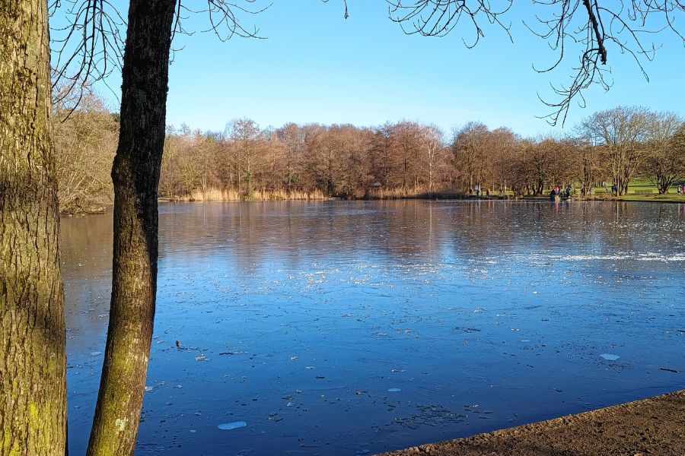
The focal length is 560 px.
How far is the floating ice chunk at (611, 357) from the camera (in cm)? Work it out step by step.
Endpoints: (600, 356), (619, 358)
Real size ≈ 21.2 cm
Size in pixels = √((619 - 600)² + (358 - 356)²) = 19 px
Depth = focal length × real size / size in pixels = 560 × 21.2 / 19 = 624.8 cm
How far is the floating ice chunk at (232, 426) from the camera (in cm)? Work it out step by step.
Endpoints: (218, 428), (246, 423)
Real size ≈ 24.5 cm
Size in pixels = √((246 - 218)² + (428 - 423)²) = 28 px
Depth = focal length × real size / size in pixels = 560 × 24.5 / 28 = 490.0 cm
